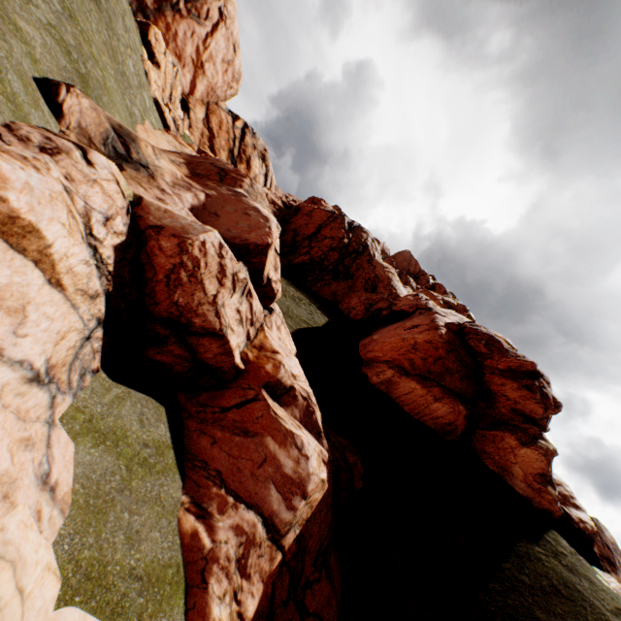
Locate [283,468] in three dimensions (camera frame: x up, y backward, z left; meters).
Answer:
(-5.42, -10.68, 0.92)

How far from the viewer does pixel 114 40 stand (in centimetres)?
1834

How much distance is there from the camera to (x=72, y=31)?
13000 mm

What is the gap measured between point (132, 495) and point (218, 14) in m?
58.5

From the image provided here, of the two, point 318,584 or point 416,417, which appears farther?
point 416,417

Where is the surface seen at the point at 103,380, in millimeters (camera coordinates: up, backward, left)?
(-1988, -8773, 5854)

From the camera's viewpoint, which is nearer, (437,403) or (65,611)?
(65,611)

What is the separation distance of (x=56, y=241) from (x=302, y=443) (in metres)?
9.59

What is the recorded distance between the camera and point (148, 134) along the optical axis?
2091cm

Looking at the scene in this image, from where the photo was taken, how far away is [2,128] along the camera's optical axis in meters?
7.49

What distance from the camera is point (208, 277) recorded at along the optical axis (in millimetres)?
10781

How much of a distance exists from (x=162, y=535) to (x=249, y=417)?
4.22 m

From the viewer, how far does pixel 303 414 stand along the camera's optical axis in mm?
13117

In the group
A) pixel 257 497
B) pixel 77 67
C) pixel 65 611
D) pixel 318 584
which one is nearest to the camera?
pixel 65 611

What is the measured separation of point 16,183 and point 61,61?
32.8 feet

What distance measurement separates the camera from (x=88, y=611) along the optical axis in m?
5.78

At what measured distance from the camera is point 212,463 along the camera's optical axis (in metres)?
9.92

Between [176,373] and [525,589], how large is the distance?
1622 centimetres

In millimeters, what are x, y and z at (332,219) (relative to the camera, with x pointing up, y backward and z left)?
(11477, -39281, -2762)

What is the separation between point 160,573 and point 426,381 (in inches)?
693

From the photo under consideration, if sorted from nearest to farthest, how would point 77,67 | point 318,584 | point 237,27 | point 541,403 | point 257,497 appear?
point 257,497
point 318,584
point 77,67
point 541,403
point 237,27

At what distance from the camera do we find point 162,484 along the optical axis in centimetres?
866

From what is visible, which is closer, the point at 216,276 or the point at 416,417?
the point at 216,276
